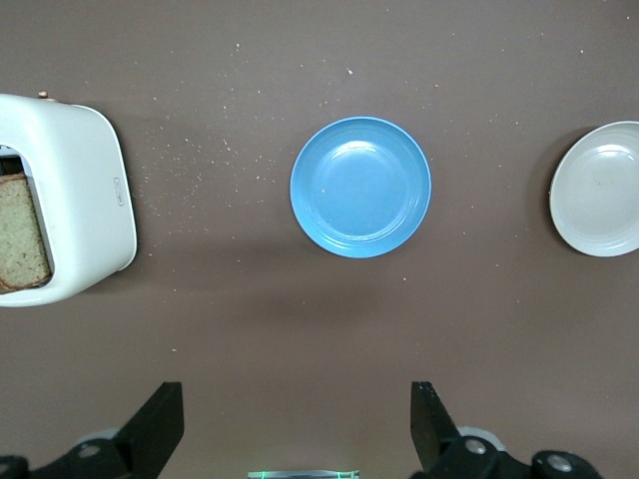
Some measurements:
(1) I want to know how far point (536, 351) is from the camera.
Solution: 64.2 centimetres
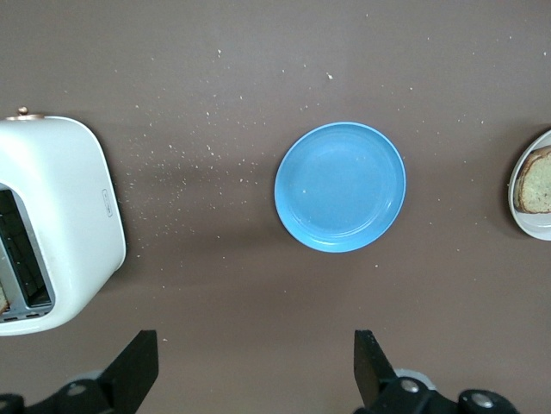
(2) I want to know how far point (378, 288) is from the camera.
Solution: 58.1 centimetres
